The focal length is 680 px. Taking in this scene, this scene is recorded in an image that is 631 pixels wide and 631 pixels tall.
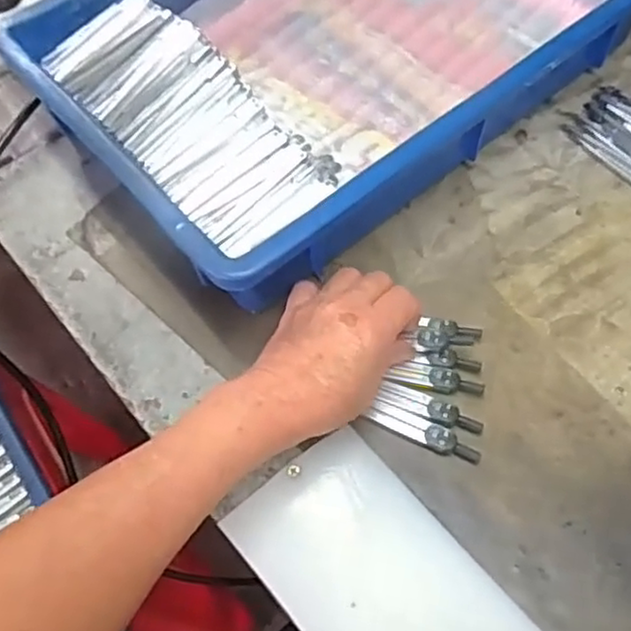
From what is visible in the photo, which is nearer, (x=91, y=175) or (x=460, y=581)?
(x=460, y=581)

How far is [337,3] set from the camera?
588mm

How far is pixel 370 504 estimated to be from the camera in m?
0.382

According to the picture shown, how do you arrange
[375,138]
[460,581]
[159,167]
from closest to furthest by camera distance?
1. [460,581]
2. [159,167]
3. [375,138]

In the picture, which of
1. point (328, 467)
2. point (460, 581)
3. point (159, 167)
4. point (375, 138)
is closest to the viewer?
point (460, 581)

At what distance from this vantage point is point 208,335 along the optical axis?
45.2cm

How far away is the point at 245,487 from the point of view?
0.397m

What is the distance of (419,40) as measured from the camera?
1.852 feet

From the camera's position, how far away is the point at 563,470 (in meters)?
0.393

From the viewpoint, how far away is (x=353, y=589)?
360 mm

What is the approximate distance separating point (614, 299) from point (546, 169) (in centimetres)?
11.7

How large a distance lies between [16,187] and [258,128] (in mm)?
194

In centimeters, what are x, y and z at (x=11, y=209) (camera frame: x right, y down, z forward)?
(-22.1, -7.8, 51.8)

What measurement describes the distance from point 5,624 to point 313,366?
0.178m

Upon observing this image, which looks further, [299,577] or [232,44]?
[232,44]

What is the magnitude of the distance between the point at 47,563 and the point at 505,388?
10.70 inches

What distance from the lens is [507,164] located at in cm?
50.7

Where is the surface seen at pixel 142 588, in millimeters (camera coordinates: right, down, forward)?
(-78, 124, 316)

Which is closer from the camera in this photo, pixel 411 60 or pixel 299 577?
pixel 299 577

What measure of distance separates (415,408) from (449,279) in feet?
0.331

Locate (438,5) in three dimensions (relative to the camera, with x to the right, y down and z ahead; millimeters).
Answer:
(106, -263, 581)

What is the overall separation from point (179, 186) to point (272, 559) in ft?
0.807

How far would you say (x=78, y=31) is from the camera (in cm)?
51.0
